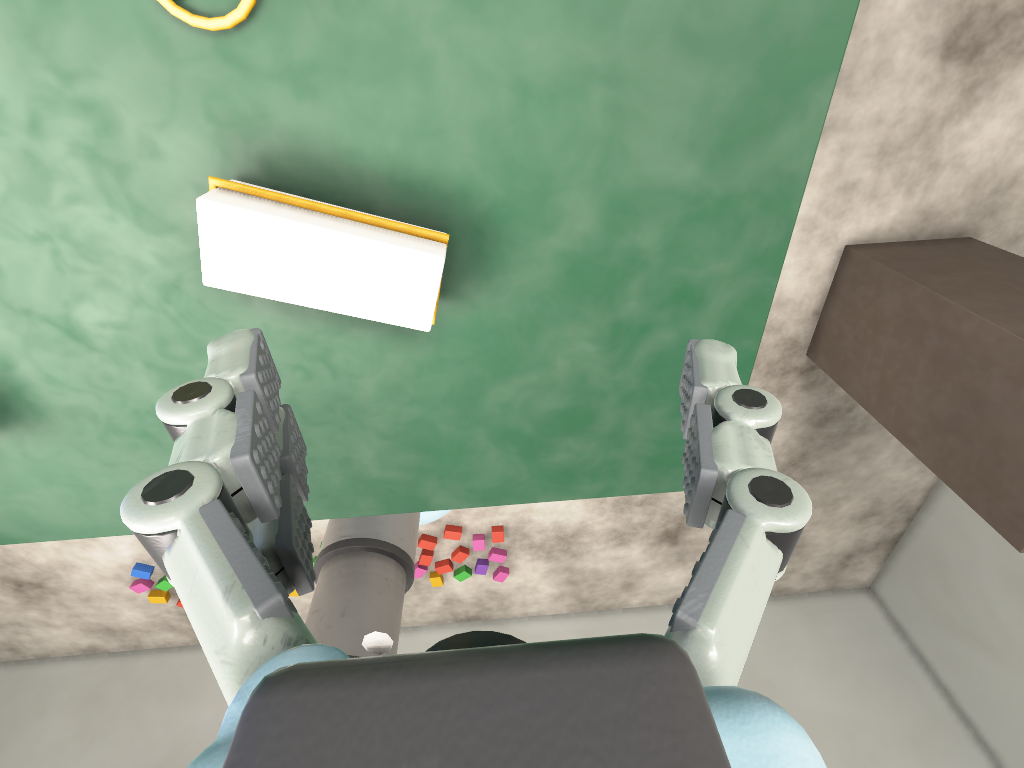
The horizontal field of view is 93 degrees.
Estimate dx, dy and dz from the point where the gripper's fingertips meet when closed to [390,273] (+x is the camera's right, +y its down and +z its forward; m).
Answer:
(-0.062, -0.062, 0.131)

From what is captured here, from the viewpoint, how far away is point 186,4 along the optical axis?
0.24m

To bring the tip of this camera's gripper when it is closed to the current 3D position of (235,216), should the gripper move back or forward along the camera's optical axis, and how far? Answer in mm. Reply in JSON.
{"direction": "forward", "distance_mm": 108}

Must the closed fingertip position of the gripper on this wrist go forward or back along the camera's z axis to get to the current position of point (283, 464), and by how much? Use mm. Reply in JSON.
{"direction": "back", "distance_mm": 18}

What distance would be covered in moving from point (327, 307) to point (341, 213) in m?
0.05

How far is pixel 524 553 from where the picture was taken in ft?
5.59

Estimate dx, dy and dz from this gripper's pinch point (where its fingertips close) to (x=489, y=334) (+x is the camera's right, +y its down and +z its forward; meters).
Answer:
(-0.009, -0.035, 0.209)

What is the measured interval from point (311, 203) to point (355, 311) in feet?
0.21

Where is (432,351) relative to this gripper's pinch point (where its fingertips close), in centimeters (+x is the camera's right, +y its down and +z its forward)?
(-5.2, -2.3, 21.4)

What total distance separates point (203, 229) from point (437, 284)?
0.12 metres

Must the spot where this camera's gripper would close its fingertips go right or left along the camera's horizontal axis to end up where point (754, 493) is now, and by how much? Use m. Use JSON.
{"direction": "right", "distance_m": 0.053}

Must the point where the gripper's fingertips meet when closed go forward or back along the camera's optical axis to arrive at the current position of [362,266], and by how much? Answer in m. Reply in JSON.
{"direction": "forward", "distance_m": 0.127}

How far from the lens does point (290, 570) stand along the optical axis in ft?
0.35

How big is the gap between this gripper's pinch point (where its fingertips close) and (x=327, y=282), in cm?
17.4

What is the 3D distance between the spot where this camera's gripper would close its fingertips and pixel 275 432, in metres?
0.06

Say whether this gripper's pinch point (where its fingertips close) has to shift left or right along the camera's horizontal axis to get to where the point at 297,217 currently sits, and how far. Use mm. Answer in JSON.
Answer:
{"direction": "left", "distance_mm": 109}

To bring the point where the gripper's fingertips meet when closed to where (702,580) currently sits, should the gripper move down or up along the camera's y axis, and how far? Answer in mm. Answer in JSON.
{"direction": "down", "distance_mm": 34}

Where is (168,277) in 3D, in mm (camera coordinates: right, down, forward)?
(-224, -70, 315)

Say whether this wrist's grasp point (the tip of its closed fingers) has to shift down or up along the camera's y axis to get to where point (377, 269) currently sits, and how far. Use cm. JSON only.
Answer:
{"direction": "up", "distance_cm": 6.4}

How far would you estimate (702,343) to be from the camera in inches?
5.40
